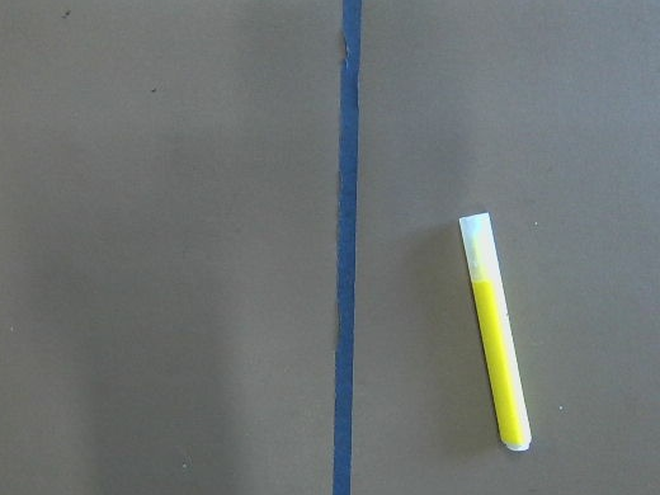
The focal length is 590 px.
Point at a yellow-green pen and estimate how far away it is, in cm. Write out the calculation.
Pixel: (475, 226)
Endpoints: (474, 216), (518, 449)
Apparent size = √((518 - 474)² + (449 - 216)²) = 237 px
Real size ≈ 13.2 cm
Distance = focal length × real size / apparent size = 590 × 13.2 / 237 = 32.9 cm
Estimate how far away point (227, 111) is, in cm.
32.8
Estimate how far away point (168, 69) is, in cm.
32.9
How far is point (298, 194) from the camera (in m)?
0.33
